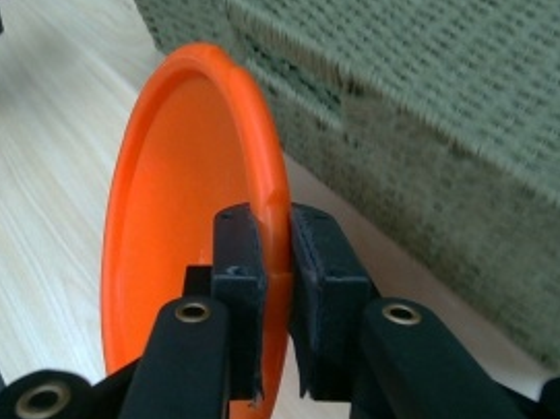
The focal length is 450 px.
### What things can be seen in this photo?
An orange plate or frisbee-like disc, a black gripper, a green-grey woven object and a pale wood-look surface.

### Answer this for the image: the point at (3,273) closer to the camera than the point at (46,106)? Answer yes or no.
yes

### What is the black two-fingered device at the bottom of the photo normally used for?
Gripping and picking up objects

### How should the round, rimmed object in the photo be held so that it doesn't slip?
Grip it firmly by its rim, without squeezing so hard that it bends.

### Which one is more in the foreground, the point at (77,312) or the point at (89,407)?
the point at (89,407)

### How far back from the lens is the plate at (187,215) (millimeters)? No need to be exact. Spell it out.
two hundred four millimetres

